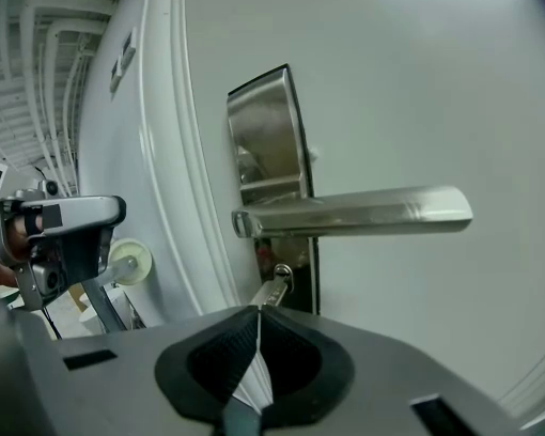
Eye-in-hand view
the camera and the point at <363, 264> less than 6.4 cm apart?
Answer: Nope
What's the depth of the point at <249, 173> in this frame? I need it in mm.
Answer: Approximately 154 mm
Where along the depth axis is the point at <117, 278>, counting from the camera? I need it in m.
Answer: Approximately 0.271 m
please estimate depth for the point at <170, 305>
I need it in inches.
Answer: Approximately 16.5 in
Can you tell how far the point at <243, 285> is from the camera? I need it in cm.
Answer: Approximately 22.1 cm
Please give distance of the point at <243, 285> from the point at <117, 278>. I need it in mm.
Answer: Approximately 332 mm
